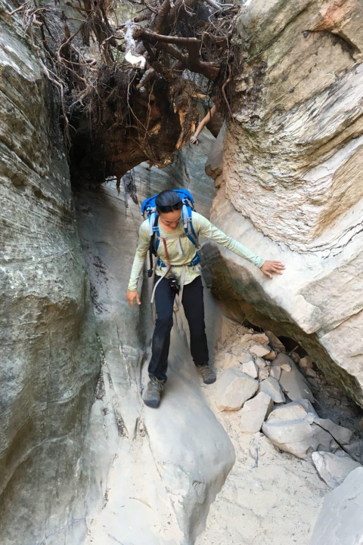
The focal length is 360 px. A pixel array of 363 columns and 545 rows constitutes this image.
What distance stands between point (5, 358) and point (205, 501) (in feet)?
6.91

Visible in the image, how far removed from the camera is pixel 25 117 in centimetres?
331

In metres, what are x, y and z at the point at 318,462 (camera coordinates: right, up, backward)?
(1.33, -1.84, -3.48)

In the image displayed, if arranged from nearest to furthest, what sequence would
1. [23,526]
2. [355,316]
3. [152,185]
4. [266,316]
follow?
[23,526] < [355,316] < [266,316] < [152,185]

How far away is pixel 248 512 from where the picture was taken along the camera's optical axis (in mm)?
3135

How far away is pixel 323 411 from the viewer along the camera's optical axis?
14.5 feet

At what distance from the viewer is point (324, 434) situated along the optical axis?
12.2 feet

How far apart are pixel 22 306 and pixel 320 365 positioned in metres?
3.08

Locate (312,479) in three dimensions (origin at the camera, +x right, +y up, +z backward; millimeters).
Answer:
(1243, -1964, -3404)

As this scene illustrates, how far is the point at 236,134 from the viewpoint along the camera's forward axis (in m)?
4.16

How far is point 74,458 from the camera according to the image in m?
2.96

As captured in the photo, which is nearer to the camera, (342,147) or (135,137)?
(342,147)

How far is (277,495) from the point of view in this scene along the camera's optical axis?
327cm

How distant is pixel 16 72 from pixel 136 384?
125 inches

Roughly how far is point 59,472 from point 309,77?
13.0 feet

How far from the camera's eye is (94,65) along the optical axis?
4.61m

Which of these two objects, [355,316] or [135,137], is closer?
[355,316]

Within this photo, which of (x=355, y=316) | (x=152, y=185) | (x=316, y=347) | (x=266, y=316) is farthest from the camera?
(x=152, y=185)

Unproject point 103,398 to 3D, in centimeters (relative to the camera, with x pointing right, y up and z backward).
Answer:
(-75, -122, -346)

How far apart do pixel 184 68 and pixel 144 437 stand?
4067 mm

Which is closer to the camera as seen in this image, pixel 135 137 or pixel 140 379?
pixel 140 379

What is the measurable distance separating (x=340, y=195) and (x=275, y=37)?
1554 millimetres

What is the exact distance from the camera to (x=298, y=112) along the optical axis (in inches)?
130
